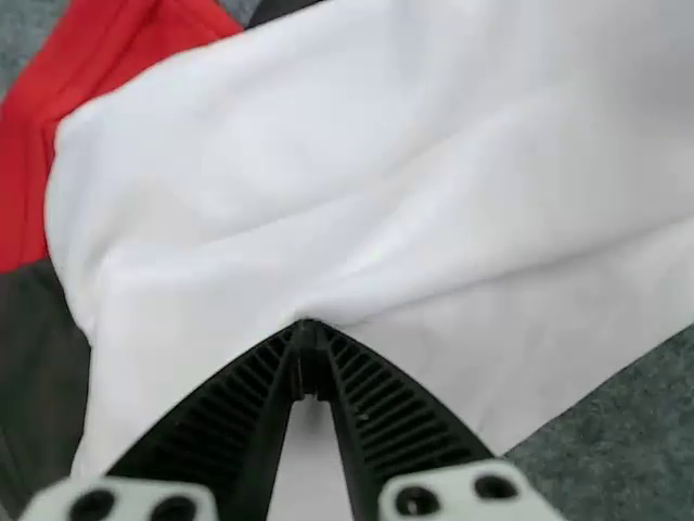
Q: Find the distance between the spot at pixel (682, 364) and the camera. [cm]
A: 15.6 centimetres
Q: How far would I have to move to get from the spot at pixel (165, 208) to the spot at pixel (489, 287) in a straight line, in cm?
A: 9.3 centimetres
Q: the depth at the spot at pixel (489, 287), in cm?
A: 13.7 centimetres
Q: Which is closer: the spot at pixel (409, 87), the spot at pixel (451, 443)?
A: the spot at pixel (451, 443)
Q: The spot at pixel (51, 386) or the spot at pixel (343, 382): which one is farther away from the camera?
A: the spot at pixel (51, 386)
